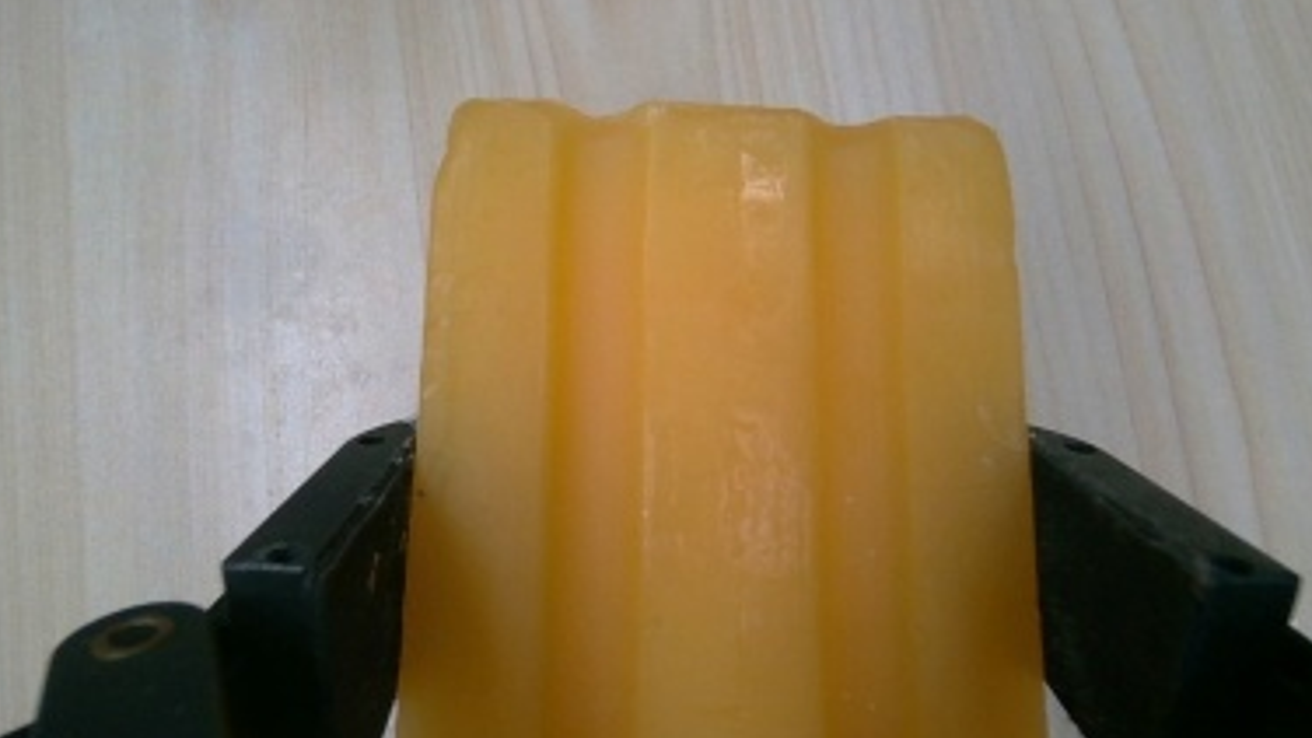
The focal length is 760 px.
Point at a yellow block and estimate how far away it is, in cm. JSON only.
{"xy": [722, 620], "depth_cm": 7.8}
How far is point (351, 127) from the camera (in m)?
0.182
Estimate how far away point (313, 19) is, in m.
0.185
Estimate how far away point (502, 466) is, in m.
0.082
